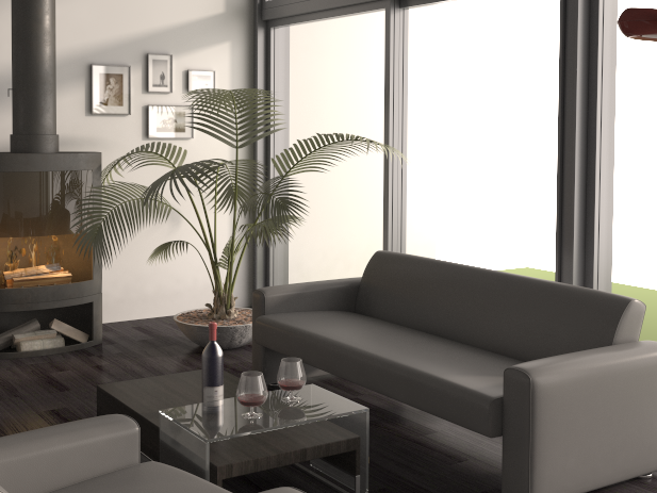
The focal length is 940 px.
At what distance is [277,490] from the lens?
7.61 ft

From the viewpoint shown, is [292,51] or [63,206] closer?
[63,206]

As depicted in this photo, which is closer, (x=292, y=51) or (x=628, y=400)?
(x=628, y=400)

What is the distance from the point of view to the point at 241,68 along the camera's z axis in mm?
7157

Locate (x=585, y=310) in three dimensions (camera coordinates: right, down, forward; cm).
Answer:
(109, 27, 405)

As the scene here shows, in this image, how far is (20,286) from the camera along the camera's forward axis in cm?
584

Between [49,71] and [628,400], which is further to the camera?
[49,71]

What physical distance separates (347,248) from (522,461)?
4495mm

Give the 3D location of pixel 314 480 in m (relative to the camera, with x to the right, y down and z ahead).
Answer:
(-0.06, 0.93, 3.85)

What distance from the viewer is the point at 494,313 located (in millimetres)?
4453

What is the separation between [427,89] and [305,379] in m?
4.94

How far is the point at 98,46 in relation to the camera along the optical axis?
257 inches

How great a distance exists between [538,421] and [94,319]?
3.46 metres

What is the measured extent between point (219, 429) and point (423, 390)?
0.91 metres

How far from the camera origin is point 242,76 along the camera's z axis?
23.5 feet

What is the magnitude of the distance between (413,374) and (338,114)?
411 cm

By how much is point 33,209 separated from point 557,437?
11.6 ft

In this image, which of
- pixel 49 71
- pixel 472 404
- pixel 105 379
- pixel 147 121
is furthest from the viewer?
pixel 147 121

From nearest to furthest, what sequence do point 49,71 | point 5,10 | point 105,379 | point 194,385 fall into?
point 194,385 → point 105,379 → point 49,71 → point 5,10

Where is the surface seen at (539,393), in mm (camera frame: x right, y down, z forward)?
(760, 527, 3454)

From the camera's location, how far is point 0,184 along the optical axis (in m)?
5.61

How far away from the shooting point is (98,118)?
6593 mm

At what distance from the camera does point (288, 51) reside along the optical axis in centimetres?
726
